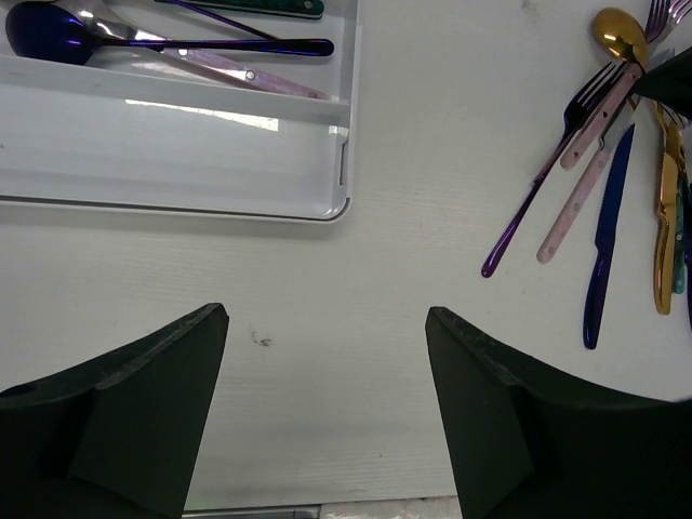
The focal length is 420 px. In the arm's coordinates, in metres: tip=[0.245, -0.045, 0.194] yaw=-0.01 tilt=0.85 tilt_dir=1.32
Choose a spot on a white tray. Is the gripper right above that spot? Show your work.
White tray: pixel (143, 134)
Where the gripper would land: (272, 274)
Offset right in the picture ~ -0.089 m
Offset up in the picture ~ 0.099 m
Picture right, in the arm's axes = (cos(yaw), sin(yaw)) = (cos(-0.01), sin(-0.01)) = (1.000, -0.010)
Picture up, in the arm's axes = (-sin(yaw), cos(yaw)) = (0.010, 1.000)
Move = offset right * picture right + offset up * picture up = -0.089 * (1.000, -0.010) + 0.099 * (0.010, 1.000) = (-0.088, 0.100) m
New position = tip + move = (0.245, -0.045) + (-0.088, 0.100) = (0.157, 0.055) m
Length of the move = sqrt((-0.088)**2 + 0.100**2) = 0.133 m
Lined up (within 0.02 m)? 0.133 >= 0.02, so no
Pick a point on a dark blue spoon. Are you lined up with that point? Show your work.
Dark blue spoon: pixel (41, 31)
Where the gripper would land: (272, 274)
Offset right in the picture ~ -0.145 m
Offset up in the picture ~ 0.155 m
Picture right, in the arm's axes = (cos(yaw), sin(yaw)) = (cos(-0.01), sin(-0.01)) = (1.000, -0.010)
Picture up, in the arm's axes = (-sin(yaw), cos(yaw)) = (0.010, 1.000)
Move = offset right * picture right + offset up * picture up = -0.145 * (1.000, -0.010) + 0.155 * (0.010, 1.000) = (-0.143, 0.156) m
New position = tip + move = (0.245, -0.045) + (-0.143, 0.156) = (0.102, 0.111) m
Length of the move = sqrt((-0.143)**2 + 0.156**2) = 0.212 m
Lined up (within 0.02 m)? 0.212 >= 0.02, so no
